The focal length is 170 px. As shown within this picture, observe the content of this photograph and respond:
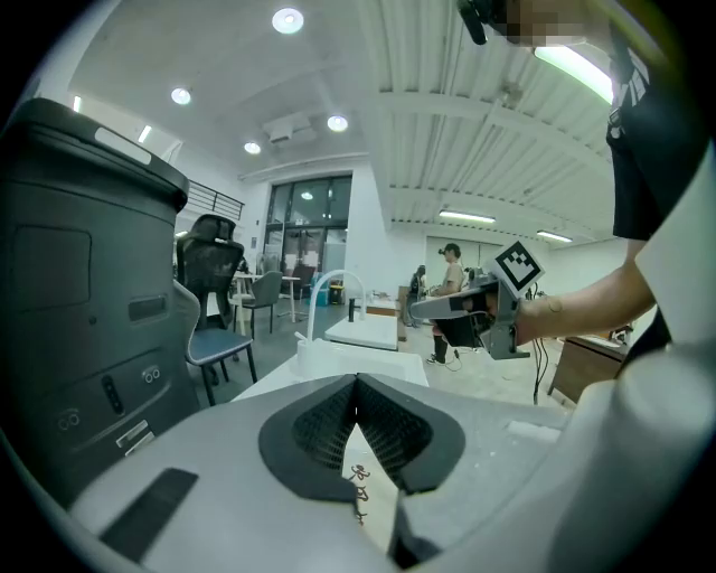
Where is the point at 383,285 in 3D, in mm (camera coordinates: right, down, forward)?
(746, -84, 4710)

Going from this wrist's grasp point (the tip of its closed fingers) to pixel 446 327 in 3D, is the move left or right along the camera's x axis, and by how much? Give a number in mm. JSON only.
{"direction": "right", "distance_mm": 121}

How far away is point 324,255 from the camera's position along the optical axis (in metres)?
5.15

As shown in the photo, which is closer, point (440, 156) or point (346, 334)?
point (346, 334)

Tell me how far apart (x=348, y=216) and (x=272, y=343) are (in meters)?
4.16

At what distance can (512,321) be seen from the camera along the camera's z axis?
0.17m

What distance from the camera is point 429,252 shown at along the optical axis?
4.52 meters

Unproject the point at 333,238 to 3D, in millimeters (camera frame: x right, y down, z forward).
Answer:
(-700, -1552, 5106)

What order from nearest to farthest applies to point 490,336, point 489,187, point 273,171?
point 490,336
point 489,187
point 273,171

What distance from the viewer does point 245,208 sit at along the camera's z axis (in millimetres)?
5323

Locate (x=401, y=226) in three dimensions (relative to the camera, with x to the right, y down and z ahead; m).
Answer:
(1.260, -1.769, 4.560)

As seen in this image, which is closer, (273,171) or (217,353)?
(217,353)

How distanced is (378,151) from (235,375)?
8.786ft

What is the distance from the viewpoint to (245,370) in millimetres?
1152

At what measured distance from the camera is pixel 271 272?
66.78 inches

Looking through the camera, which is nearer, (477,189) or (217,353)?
(217,353)

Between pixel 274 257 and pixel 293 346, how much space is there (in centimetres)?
433.2

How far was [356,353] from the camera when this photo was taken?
0.70m

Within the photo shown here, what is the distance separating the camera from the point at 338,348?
2.387 ft

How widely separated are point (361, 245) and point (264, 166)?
456.8 centimetres

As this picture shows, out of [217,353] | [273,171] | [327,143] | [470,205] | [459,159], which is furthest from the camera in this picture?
[273,171]

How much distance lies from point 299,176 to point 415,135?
4.73 meters

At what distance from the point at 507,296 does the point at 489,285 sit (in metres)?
0.03

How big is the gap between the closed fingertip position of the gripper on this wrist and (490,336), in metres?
0.19

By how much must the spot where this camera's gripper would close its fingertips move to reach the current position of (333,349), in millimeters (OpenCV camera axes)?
(-107, 213, 605)

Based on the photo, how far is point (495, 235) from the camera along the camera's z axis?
4028 mm

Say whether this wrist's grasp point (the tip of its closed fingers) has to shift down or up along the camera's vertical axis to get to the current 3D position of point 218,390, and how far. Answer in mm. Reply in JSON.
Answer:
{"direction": "down", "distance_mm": 626}
